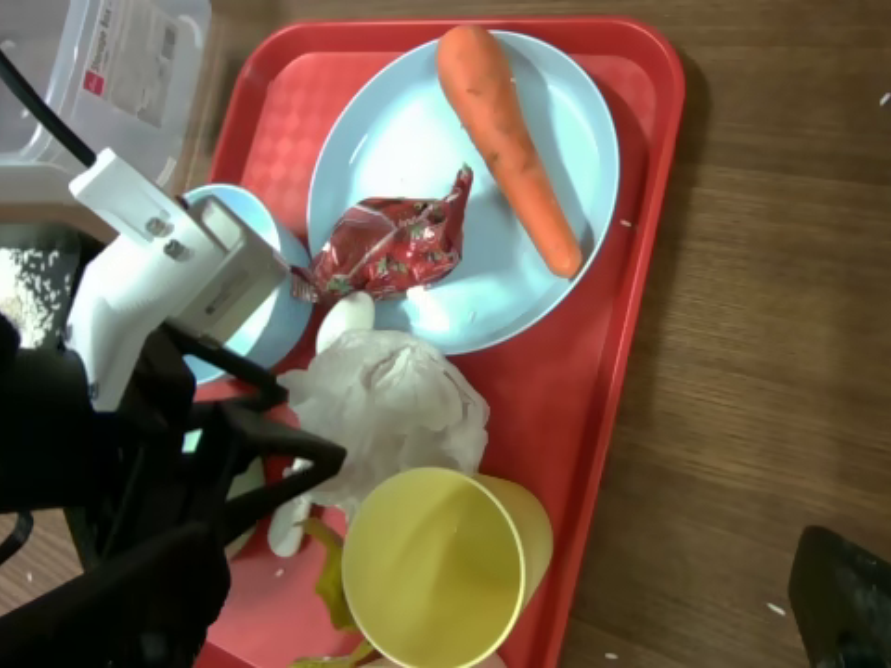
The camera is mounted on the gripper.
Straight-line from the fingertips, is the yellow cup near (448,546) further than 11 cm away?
yes
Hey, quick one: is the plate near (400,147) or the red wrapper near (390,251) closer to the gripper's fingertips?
the red wrapper
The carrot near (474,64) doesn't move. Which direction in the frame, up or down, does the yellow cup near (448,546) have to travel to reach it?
up
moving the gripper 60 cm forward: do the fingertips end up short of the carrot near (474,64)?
no
